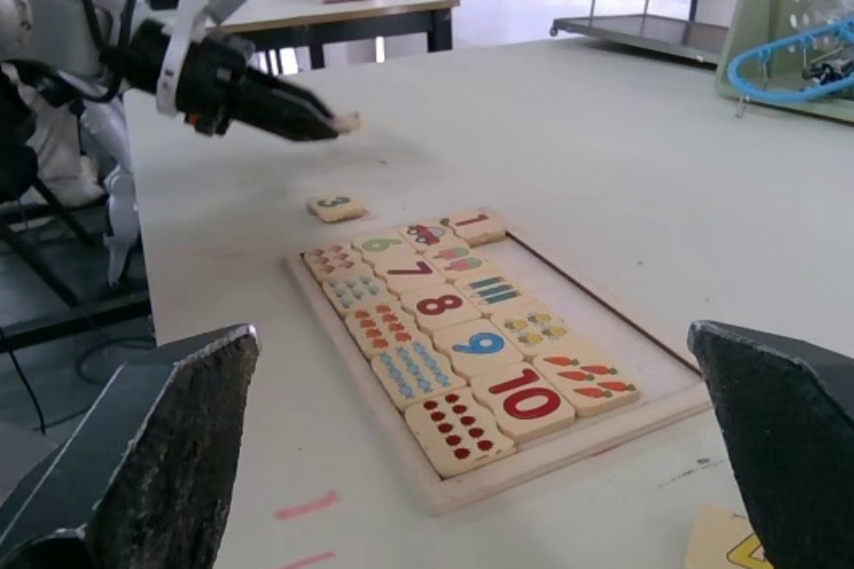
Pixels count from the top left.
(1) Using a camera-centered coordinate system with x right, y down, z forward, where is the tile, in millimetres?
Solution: 16, 43, 223
